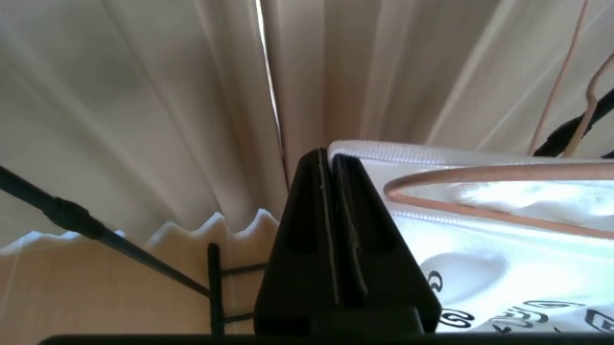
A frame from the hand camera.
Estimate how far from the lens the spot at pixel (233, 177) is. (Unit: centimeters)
97.7
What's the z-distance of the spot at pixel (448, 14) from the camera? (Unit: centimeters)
54.5
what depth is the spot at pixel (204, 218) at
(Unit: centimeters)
120.5
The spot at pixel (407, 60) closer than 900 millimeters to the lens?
yep
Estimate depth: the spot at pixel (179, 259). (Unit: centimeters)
117.3
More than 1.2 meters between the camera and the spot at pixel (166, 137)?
nope
